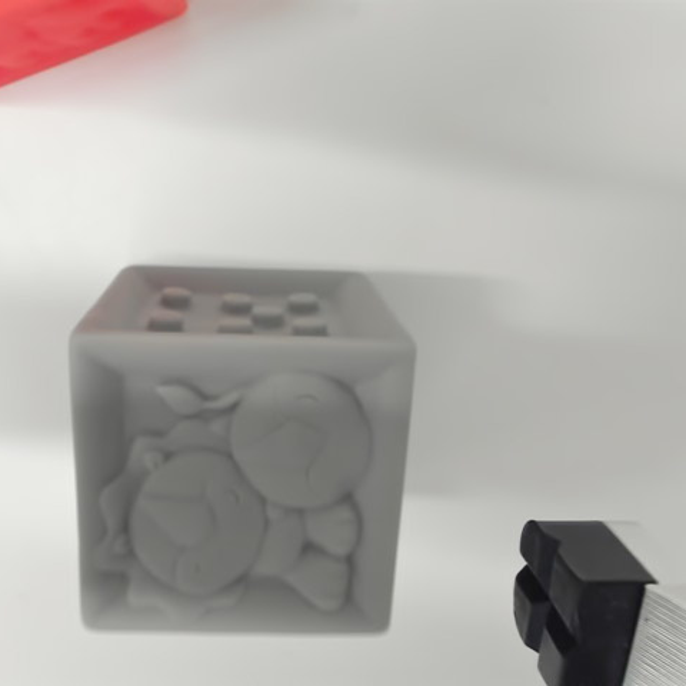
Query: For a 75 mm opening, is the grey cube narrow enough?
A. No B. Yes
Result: B
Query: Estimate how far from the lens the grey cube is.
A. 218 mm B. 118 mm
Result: B
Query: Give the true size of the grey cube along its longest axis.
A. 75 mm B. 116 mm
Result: A
